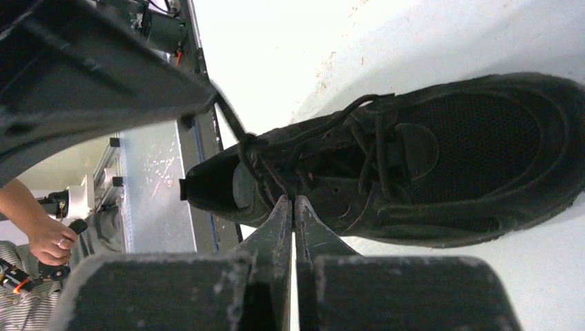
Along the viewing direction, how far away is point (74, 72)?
132 millimeters
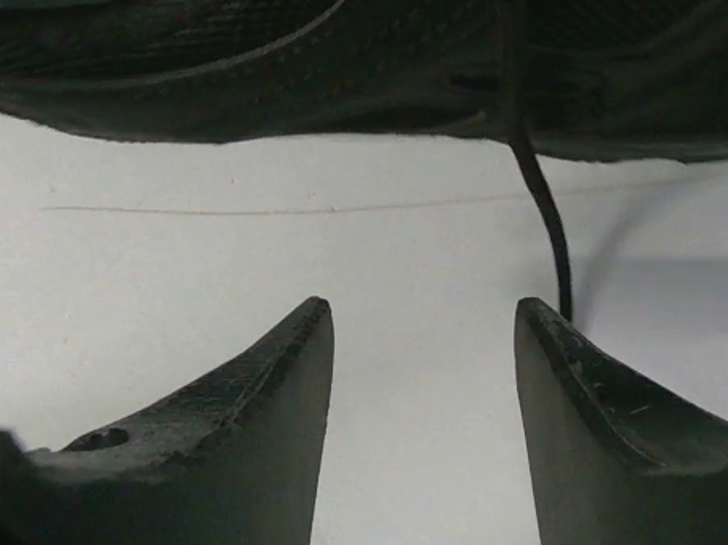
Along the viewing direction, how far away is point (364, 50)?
101 millimeters
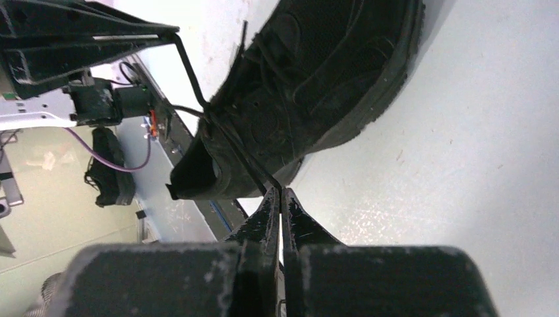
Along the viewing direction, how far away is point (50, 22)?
187 millimeters
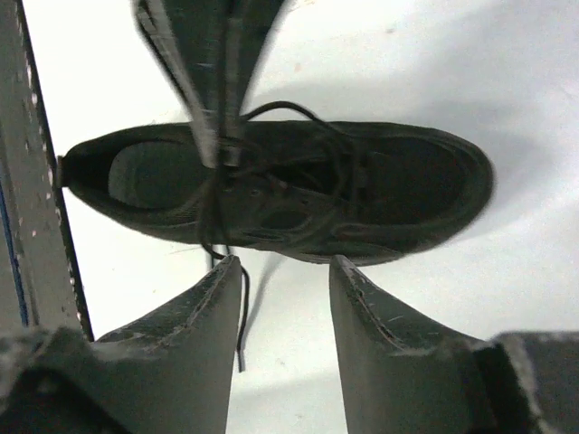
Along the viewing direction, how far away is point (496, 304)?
288 millimeters
